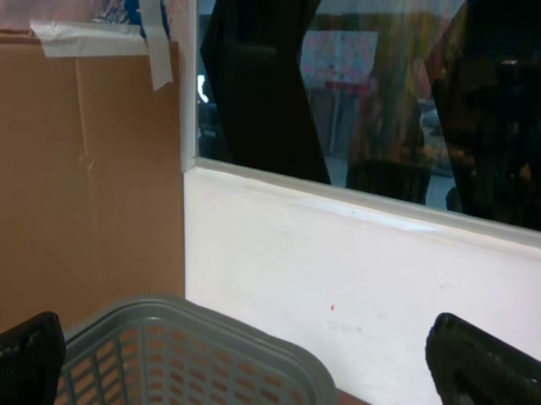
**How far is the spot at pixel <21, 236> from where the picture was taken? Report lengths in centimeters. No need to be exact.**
51

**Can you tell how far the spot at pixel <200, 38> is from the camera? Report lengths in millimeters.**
740

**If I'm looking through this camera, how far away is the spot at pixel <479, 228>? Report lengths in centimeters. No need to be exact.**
58

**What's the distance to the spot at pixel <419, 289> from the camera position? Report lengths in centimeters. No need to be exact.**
62

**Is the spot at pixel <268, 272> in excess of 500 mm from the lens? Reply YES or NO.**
YES

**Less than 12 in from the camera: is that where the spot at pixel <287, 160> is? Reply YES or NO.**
NO

